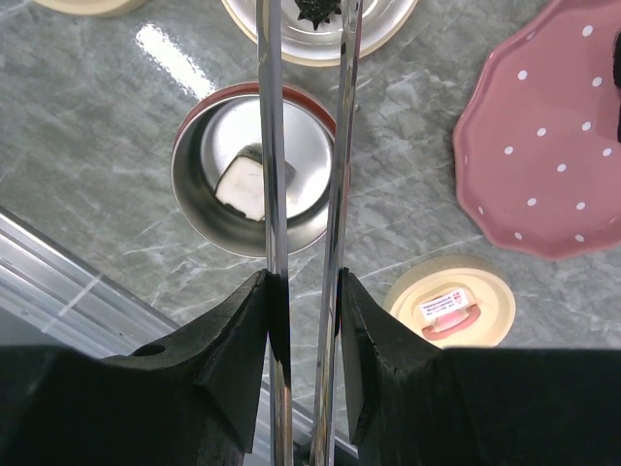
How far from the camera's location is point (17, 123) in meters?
0.273

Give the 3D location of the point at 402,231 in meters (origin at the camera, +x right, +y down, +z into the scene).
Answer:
(0.071, 0.000, 0.321)

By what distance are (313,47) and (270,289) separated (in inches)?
5.97

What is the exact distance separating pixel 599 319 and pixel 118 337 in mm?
471

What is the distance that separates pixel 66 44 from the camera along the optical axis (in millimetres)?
249

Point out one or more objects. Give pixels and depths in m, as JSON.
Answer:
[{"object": "red plate", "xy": [542, 147], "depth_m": 0.278}, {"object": "steel-lined bowl", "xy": [199, 184], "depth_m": 0.269}]

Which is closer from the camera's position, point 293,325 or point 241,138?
point 241,138

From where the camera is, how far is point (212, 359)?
6.9cm

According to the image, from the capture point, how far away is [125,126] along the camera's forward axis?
0.275m

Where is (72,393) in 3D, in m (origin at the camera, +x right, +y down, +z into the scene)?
(-0.021, 0.014, 0.032)

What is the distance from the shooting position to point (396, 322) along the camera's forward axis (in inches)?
3.64

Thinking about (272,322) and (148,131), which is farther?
(148,131)

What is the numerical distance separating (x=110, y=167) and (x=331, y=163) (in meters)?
0.169

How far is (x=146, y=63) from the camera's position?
10.07 inches

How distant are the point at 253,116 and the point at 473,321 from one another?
0.262 m

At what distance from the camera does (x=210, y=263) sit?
1.090 ft

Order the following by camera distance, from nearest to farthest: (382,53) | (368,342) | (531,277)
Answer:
(368,342) → (382,53) → (531,277)

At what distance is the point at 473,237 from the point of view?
0.324 meters
